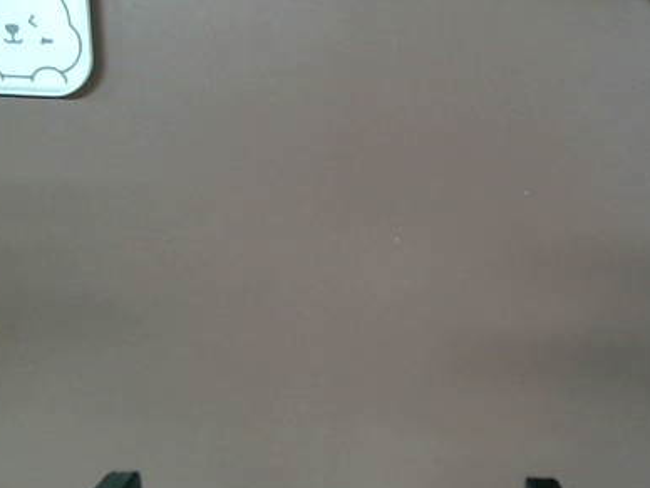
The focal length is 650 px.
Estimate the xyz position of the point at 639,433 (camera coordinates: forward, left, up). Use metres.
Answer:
(0.576, -0.293, -0.177)

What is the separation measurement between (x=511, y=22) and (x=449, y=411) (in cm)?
34.7

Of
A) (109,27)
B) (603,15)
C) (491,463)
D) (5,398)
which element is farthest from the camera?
(5,398)

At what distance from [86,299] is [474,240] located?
0.360 m

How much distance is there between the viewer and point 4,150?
1.955 ft

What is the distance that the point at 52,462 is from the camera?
0.666 m

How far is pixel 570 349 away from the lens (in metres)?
0.567

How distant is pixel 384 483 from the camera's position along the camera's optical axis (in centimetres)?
62.3

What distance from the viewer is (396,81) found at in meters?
0.535

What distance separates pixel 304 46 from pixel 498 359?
1.057ft

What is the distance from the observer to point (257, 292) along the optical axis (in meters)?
0.594

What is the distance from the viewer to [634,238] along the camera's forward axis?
1.762 feet

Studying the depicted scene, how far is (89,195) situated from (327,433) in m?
0.308

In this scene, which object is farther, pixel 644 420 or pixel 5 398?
pixel 5 398

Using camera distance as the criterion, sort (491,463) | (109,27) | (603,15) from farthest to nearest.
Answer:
1. (491,463)
2. (109,27)
3. (603,15)

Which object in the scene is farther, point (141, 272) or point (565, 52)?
point (141, 272)

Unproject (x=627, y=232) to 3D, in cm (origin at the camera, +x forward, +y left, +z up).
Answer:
(53.6, -26.0, 1.0)

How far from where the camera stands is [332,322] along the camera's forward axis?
23.29 inches

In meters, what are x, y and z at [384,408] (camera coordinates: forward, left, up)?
(0.605, -0.056, -0.154)

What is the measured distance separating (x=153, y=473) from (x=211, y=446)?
0.069 meters

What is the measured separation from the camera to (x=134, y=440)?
0.648 m

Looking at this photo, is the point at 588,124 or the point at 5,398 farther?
the point at 5,398

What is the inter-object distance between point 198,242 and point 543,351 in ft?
1.069
